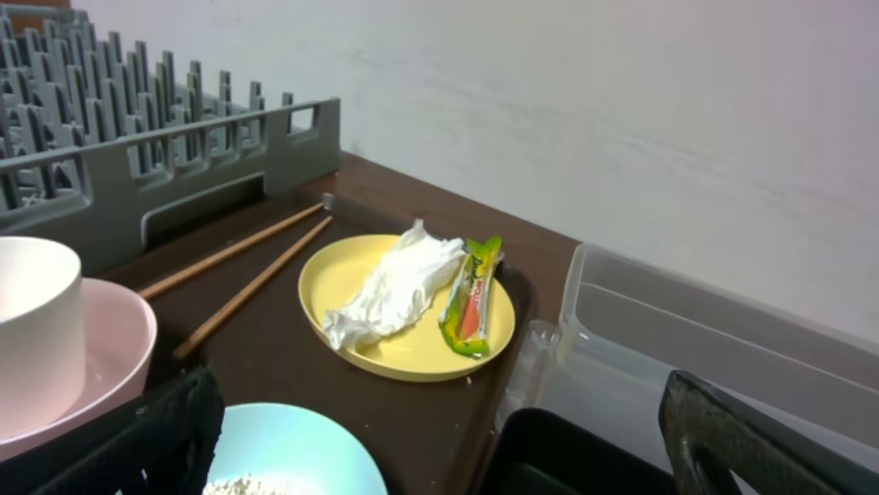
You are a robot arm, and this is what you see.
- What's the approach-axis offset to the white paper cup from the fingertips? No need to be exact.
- ~9 cm.
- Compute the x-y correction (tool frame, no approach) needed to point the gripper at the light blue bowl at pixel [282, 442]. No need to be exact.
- Left 8 cm, down 12 cm.
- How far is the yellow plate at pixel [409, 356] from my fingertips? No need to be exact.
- ~25 cm.
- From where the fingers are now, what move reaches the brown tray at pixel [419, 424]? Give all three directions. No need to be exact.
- Left 1 cm, down 16 cm, forward 15 cm.
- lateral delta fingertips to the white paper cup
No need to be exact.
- Left 17 cm.
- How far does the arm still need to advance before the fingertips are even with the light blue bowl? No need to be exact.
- ~9 cm.
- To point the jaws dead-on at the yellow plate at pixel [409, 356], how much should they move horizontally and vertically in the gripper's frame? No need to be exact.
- Left 2 cm, down 15 cm.
